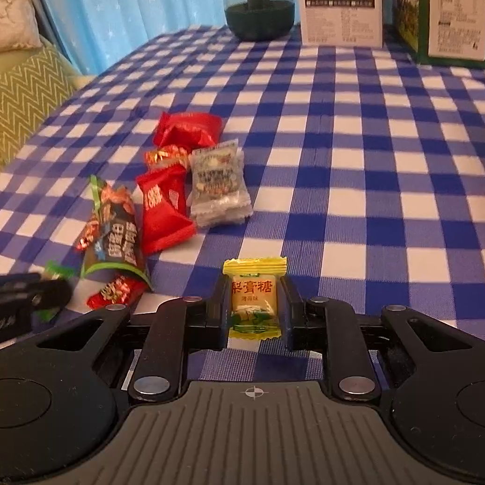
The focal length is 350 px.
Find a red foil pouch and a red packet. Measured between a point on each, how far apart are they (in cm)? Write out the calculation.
Red foil pouch: at (188, 130), depth ≈ 32.4 cm
Red packet: at (167, 226), depth ≈ 24.2 cm
Difference across the image ≈ 8.4 cm
Depth difference = 32.4 − 24.2 = 8.2 cm
Total distance = √(difference across the image² + depth difference²) = √(8.4² + 8.2²) = 11.7 cm
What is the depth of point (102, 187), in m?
0.272
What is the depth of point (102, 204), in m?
0.253
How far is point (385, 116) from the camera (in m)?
0.339
